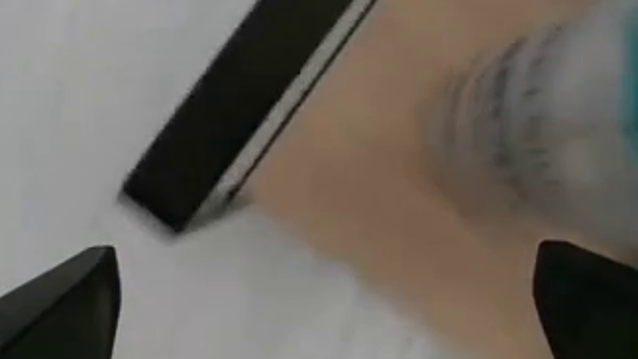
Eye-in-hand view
> What's the length of the vector from the spot at pixel [205, 314] to the spot at pixel [191, 291]? (in centimetres) Leave out the unit.
1.2
> What's the distance to the spot at pixel [558, 336] from the camera position? (in centimetres) Leave out the unit.
10.3
> Checking: how far is the spot at pixel [52, 169] from my camera right now? (in centimetres) Leave out the unit.
26.5
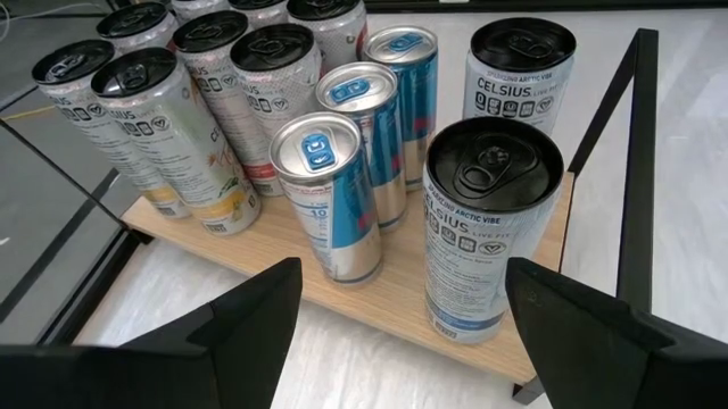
> What's the length of the vector from the shelf seen at [375, 298] to the spot at pixel [232, 220]? (in centimetres) Leave out the unit.
14.3
> What's the distance to the shelf seen at [375, 298] from the camera position? (in centimetres) Leave out the unit.
28.6
> Checking: how far is the spot at pixel [643, 197] from my camera right now? (in centimetres) Leave out the unit.
15.2
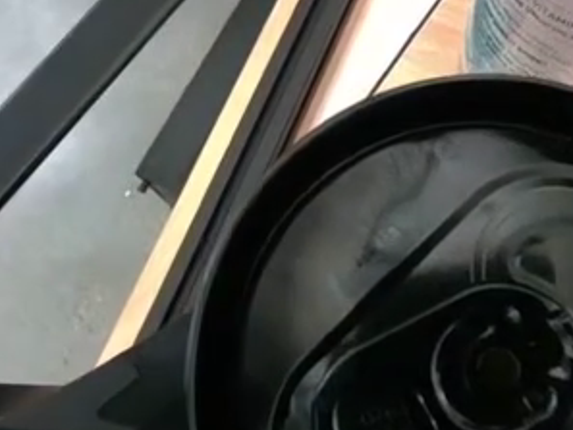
> What's the length of the vector from the spot at pixel [161, 58] to the spot at pixel [311, 60]? (in centimetres) Leave out the unit.
103.7
> What's the distance to the spot at pixel [161, 58] from the camera position? (in centimetres) Leave out the unit.
125.6
> Checking: how far is the spot at pixel [332, 218] from my camera right now? (in centimetres) Leave out the unit.
8.0
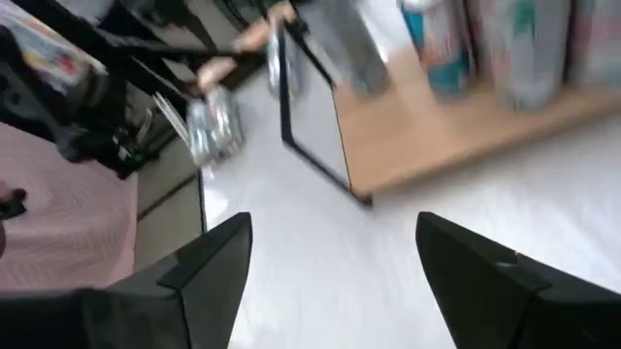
> What's the length of the vector from the shelf seen at [456, 126] to the spot at pixel [398, 153]? (in centimetres) Leave out the unit.
7.0
> What's the distance to the shelf seen at [456, 126] from the camera position? (in centimetres) Leave out the unit.
34.9
> Checking: how far is the spot at pixel [207, 44] from my camera right now? (in centimetres) Leave out the unit.
64.7
